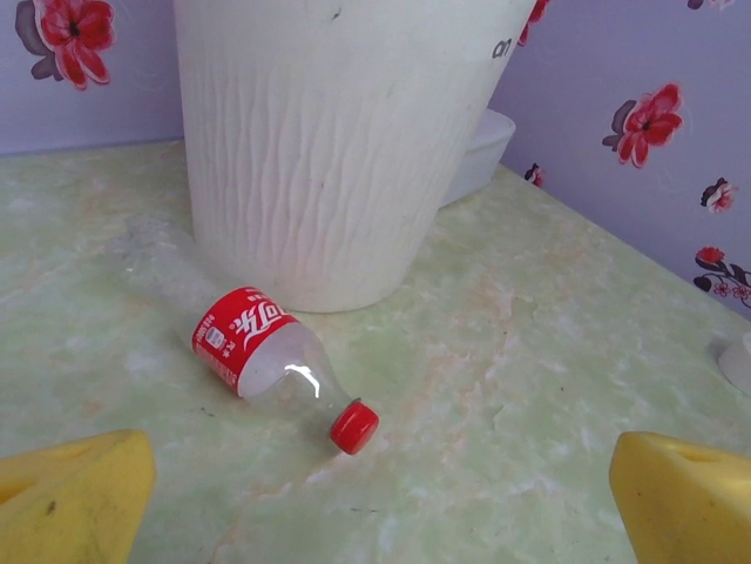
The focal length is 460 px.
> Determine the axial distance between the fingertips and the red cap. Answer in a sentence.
The axial distance from the jaws to the red cap is 0.13 m.
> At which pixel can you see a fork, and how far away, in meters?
This photo doesn't show any fork.
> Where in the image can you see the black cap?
I can't find the black cap in this picture.
